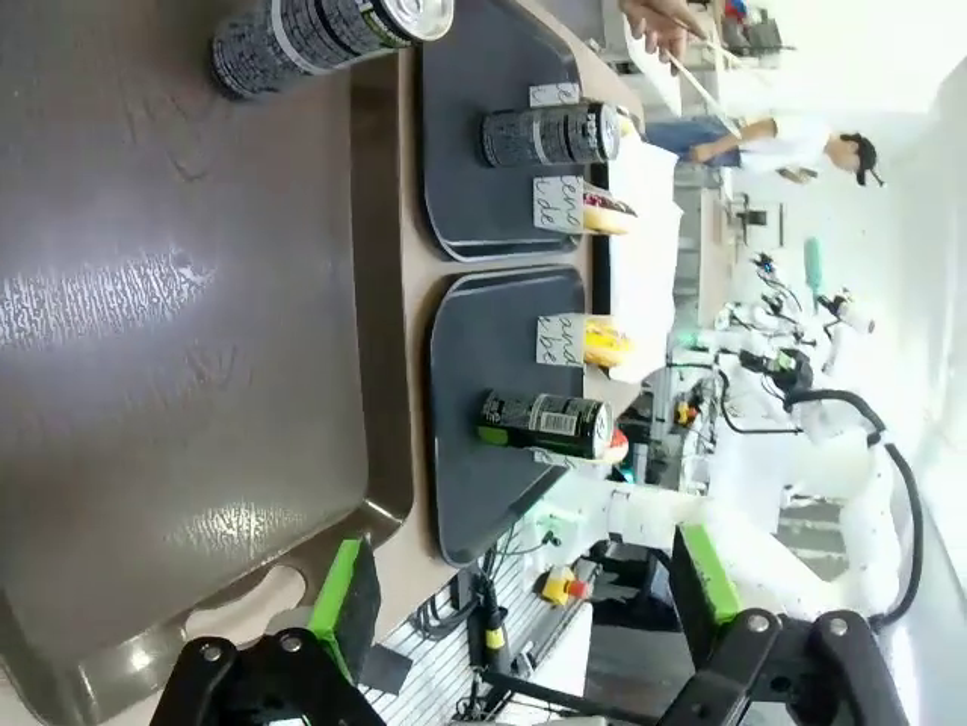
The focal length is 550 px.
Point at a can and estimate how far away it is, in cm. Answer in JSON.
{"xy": [571, 427], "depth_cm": 43.8}
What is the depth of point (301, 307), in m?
0.303
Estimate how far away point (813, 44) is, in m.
3.312
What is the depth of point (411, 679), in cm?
70.8
